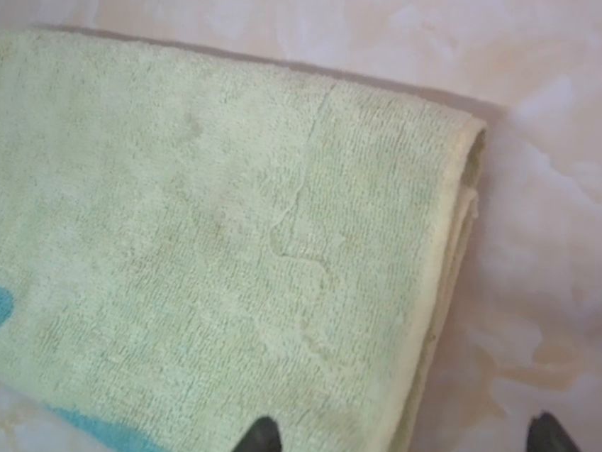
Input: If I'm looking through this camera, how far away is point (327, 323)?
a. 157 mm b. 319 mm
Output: a
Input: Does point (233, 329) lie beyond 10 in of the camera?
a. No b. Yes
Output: a
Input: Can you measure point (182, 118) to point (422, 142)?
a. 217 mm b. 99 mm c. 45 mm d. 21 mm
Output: b
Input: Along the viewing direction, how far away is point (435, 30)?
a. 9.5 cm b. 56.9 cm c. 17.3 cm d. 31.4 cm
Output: c
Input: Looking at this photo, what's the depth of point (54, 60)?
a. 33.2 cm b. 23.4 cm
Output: b
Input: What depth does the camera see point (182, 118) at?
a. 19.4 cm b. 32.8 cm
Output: a
